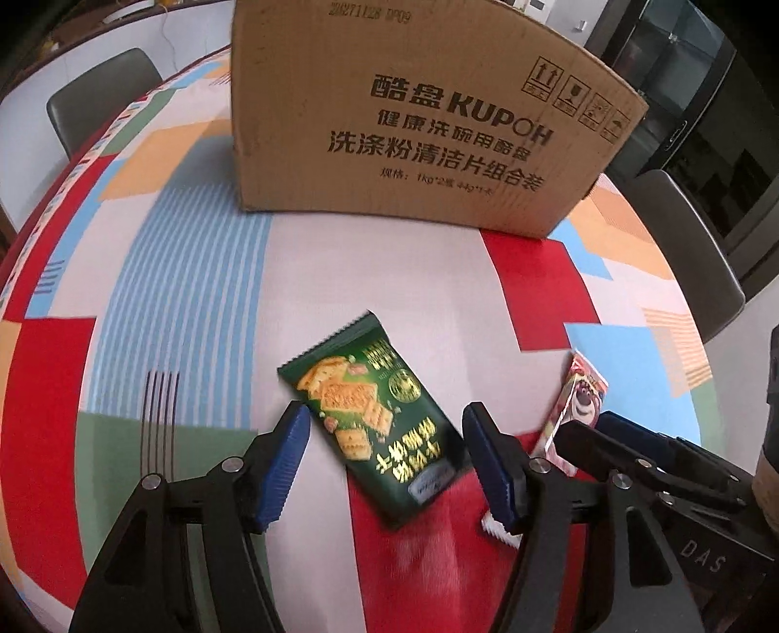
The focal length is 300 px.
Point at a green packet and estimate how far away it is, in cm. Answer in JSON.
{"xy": [382, 420], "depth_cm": 11.4}
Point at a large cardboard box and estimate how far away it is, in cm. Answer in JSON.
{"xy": [444, 110], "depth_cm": 11.4}
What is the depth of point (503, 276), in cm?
18.4
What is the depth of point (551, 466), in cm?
7.3
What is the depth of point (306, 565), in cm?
9.1
